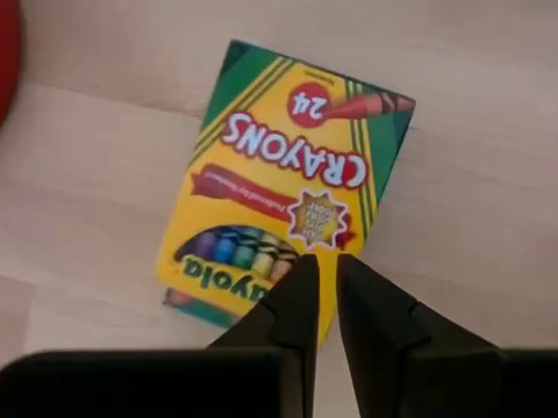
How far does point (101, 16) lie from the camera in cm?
17.4

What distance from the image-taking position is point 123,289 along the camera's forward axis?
0.181 m

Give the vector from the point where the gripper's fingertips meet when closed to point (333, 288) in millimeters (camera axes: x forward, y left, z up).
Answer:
(30, -5, -11)

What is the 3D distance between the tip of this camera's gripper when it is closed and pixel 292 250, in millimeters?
31

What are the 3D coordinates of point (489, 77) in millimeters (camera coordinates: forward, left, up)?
(154, -89, 56)

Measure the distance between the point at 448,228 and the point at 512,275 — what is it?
34mm

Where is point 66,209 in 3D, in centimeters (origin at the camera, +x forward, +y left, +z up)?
(18.2, 10.0, 0.0)

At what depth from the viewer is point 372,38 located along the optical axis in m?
0.159

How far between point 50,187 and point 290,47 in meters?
0.130

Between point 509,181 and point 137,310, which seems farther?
point 137,310

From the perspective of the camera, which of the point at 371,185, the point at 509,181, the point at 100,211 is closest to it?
the point at 371,185

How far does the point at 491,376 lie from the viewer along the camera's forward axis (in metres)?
0.037

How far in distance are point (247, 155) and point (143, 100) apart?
2.69 inches

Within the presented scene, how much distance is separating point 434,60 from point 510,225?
0.078 metres

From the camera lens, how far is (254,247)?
5.52 inches

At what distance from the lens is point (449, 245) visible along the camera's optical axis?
160 millimetres

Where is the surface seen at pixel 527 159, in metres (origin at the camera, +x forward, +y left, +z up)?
(0.154, -0.105, 0.021)

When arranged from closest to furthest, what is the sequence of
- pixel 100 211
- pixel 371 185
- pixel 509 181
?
1. pixel 371 185
2. pixel 509 181
3. pixel 100 211

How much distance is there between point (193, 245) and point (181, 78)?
7.8 centimetres

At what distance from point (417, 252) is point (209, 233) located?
0.089m

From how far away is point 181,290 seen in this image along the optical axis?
14.6 centimetres

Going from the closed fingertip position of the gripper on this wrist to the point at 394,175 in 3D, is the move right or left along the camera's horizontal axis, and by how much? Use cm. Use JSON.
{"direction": "right", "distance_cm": 3.5}

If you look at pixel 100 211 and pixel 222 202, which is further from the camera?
pixel 100 211

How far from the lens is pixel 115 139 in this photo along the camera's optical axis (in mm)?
177

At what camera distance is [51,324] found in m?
0.187

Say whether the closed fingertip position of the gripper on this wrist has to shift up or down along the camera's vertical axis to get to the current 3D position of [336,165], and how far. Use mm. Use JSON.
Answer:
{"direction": "up", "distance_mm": 33}

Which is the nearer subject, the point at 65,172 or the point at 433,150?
the point at 433,150
